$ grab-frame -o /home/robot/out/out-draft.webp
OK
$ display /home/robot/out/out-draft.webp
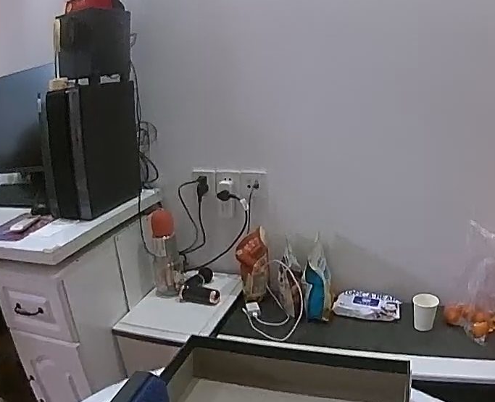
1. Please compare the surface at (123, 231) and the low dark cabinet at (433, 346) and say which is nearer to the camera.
The low dark cabinet at (433, 346).
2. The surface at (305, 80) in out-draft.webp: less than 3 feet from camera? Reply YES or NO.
NO.
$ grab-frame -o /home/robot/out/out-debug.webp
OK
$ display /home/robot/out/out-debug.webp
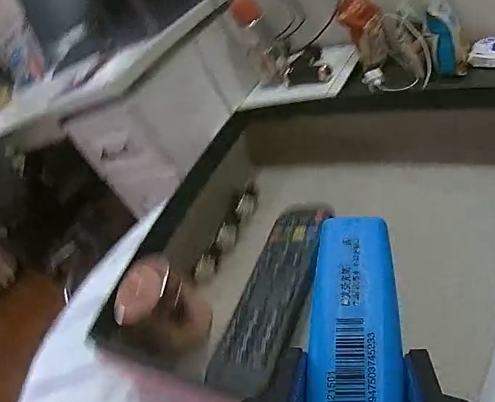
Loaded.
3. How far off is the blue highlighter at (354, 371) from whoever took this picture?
0.3 feet.
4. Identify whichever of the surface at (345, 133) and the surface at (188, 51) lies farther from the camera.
The surface at (188, 51).
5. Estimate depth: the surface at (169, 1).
3.4 feet.
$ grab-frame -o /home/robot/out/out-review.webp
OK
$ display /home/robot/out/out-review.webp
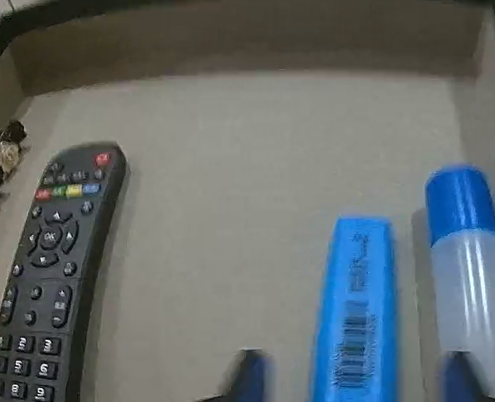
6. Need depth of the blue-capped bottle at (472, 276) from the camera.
0.4 feet.
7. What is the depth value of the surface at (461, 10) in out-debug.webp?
3.1 feet.
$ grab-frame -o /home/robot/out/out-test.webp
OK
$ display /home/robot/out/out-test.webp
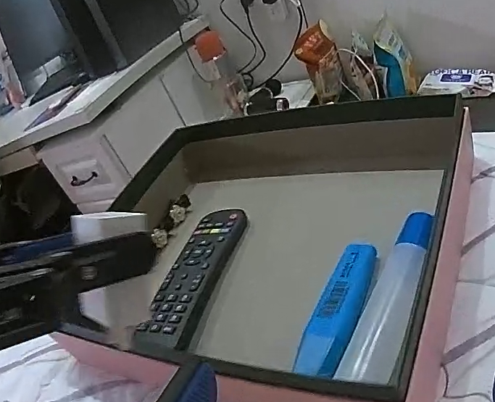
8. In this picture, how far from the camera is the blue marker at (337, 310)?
0.8 feet.
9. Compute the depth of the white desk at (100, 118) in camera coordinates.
3.3 feet.
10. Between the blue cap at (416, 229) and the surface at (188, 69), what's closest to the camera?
The blue cap at (416, 229).
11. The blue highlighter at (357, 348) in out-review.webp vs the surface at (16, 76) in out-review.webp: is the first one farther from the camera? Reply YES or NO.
NO.
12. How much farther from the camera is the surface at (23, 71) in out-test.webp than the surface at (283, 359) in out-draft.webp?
3.5 feet.
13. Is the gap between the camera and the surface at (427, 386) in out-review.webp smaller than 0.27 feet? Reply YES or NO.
NO.
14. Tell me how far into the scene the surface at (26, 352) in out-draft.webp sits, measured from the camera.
3.8 feet.
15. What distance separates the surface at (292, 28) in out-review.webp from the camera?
0.7 feet.
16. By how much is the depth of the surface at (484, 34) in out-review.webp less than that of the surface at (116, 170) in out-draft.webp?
3.7 feet.
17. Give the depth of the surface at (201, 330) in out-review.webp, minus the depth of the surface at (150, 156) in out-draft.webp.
-4.4 feet.
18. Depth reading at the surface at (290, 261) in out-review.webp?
0.5 feet.
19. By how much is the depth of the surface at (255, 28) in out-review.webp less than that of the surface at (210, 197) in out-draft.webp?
3.9 feet.
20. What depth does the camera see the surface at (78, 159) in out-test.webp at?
3.6 feet.
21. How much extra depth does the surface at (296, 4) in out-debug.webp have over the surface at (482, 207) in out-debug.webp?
2.9 feet.
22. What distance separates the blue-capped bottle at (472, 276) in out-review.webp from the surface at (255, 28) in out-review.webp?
0.5 feet.
